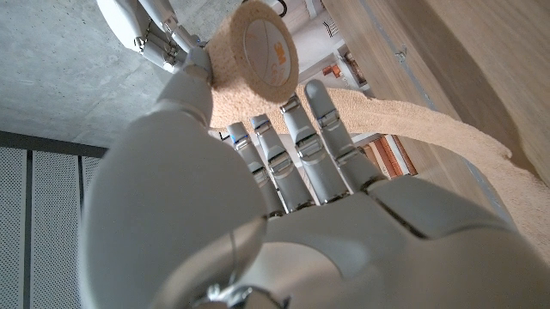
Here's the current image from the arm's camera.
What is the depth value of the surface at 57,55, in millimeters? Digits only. 749
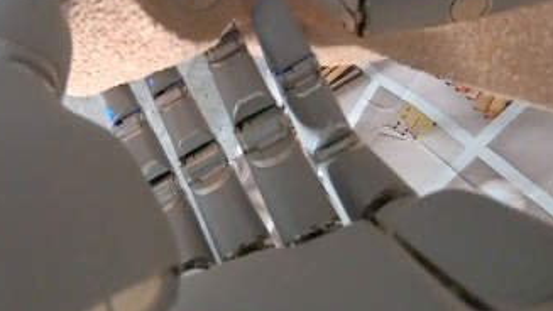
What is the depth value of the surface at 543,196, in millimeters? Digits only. 594
